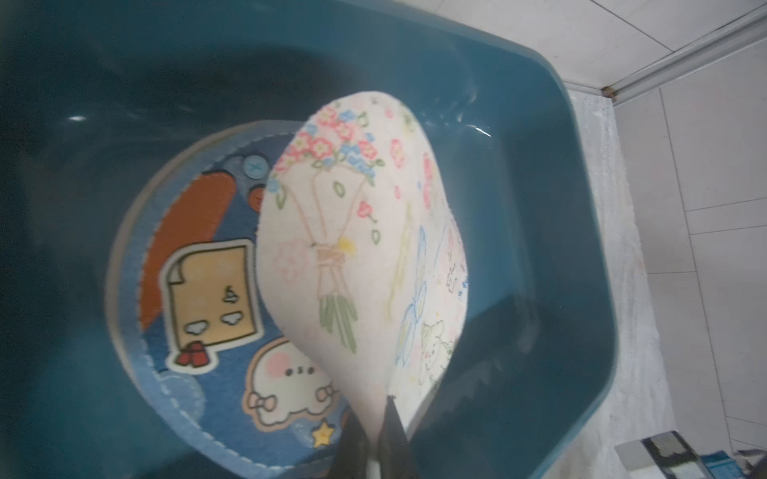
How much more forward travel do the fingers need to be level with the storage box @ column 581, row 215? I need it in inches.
5.6 in
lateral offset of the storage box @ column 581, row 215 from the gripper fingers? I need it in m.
0.167 m right
